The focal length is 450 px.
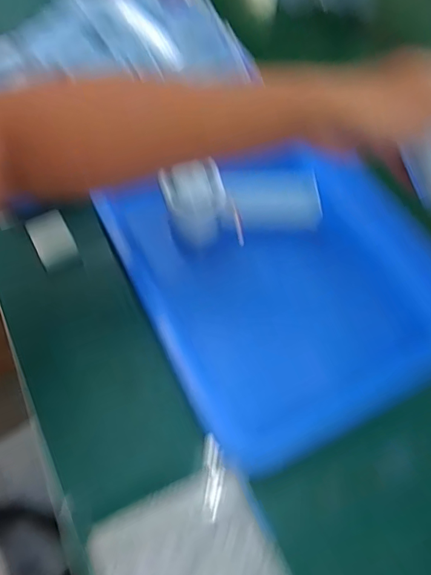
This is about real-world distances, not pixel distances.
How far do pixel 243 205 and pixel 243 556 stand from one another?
0.31 metres

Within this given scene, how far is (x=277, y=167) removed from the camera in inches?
17.15

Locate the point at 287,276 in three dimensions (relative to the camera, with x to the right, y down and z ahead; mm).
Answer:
(77, -11, 478)

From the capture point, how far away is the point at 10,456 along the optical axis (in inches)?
20.69

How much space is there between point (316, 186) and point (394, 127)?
0.13 m

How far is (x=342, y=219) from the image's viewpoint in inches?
17.51

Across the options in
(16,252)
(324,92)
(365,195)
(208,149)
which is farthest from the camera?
(16,252)

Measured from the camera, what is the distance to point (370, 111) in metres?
0.30

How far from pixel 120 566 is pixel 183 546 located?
0.05 meters

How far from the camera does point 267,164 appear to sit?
1.424 feet

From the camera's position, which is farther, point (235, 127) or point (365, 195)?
point (365, 195)

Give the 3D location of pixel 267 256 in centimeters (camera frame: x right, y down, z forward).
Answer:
(5.6, -3.3, 47.4)

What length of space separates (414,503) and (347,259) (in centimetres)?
22.7

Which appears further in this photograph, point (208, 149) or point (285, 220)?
point (285, 220)

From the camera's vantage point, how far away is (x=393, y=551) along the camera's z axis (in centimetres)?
34.7

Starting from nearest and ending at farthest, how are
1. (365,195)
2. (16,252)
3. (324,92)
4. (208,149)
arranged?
(324,92)
(208,149)
(365,195)
(16,252)

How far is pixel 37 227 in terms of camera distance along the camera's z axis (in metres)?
0.46

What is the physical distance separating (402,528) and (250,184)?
0.33 meters

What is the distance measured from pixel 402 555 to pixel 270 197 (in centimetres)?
32.9

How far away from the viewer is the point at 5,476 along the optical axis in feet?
1.59

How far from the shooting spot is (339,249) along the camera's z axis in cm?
45.6

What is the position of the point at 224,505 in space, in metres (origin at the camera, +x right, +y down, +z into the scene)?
(0.007, 0.172, 0.352)

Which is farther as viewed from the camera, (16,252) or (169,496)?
(16,252)
